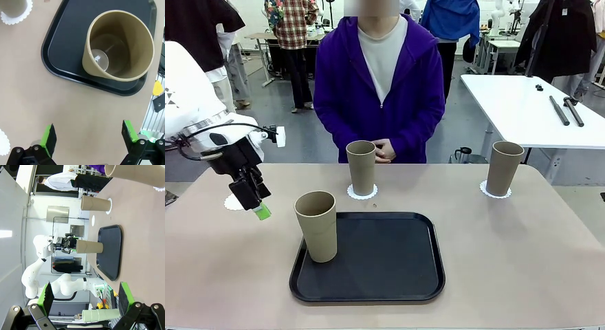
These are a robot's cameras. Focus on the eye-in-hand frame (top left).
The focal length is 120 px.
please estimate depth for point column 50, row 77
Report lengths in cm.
27.8 cm.
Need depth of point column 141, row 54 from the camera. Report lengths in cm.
17.8 cm.
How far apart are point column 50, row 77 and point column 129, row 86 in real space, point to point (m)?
0.195 m.
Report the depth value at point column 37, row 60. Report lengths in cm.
27.4 cm.
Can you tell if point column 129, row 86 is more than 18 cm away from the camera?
Yes.
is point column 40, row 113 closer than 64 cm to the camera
Yes.
